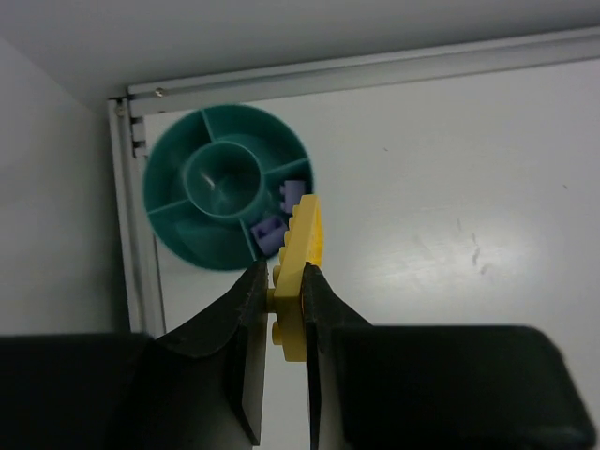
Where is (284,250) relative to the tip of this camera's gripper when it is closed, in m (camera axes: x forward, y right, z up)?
(0.017, -0.002, 0.007)

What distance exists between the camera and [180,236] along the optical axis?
0.37 m

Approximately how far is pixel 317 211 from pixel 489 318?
0.998ft

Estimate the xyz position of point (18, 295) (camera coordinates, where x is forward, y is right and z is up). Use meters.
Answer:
(0.318, -0.249, -0.062)

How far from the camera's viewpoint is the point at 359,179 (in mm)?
417

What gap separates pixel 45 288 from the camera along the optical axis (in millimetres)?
354

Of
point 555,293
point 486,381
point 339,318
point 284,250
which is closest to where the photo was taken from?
point 486,381

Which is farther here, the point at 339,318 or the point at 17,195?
the point at 17,195

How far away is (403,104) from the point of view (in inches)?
16.94

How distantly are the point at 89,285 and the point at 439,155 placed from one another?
1.429 feet

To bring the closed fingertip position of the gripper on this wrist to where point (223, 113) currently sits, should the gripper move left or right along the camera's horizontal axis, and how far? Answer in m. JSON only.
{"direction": "left", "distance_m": 0.066}

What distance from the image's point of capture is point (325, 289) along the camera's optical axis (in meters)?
0.11

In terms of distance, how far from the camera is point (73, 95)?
46.3 centimetres

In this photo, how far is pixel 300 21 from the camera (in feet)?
1.27

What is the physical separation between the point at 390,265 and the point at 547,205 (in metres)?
0.20

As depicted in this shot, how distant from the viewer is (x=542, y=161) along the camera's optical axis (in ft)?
1.40

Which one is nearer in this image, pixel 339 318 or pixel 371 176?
pixel 339 318

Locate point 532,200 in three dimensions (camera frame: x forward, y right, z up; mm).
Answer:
(422, 265, 29)

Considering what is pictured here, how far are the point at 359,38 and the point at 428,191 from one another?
7.86 inches

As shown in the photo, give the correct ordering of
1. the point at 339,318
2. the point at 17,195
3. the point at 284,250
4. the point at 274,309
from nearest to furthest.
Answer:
the point at 339,318, the point at 274,309, the point at 284,250, the point at 17,195

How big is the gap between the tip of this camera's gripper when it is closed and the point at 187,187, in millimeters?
171

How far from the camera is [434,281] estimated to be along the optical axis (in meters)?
0.41

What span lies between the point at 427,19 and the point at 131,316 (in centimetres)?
47.6

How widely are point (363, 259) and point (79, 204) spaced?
34.0cm

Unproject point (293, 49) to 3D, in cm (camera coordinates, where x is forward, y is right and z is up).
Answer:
(43.7, -1.2, 21.1)

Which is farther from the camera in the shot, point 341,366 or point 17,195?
point 17,195

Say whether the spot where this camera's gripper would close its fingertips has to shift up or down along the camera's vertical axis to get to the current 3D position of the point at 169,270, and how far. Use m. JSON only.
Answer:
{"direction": "down", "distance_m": 0.030}
